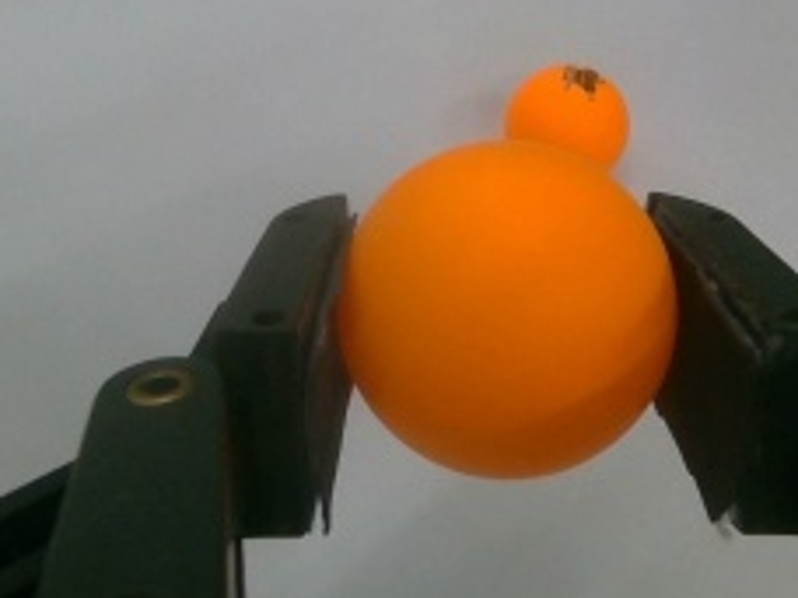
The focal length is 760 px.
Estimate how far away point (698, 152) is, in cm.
28.4
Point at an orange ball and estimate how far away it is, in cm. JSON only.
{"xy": [509, 292], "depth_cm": 6.7}
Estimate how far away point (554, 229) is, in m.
0.07
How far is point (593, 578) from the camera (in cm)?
19.0
